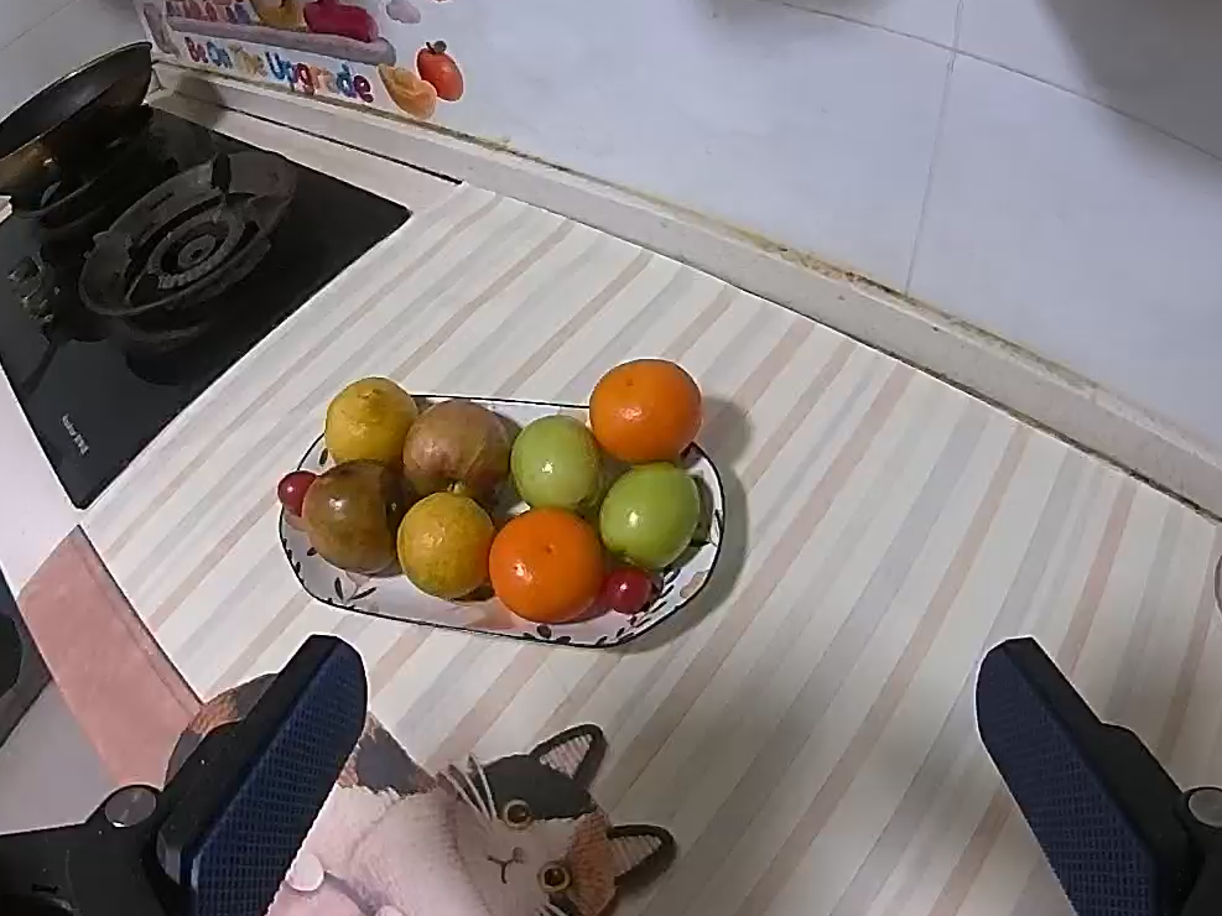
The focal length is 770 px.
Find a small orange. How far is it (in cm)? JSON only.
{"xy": [643, 405], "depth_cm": 42.2}
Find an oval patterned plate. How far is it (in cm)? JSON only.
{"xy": [388, 594], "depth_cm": 42.4}
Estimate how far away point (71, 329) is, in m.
0.615
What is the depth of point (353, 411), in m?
0.431
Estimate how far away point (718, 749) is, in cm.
37.6
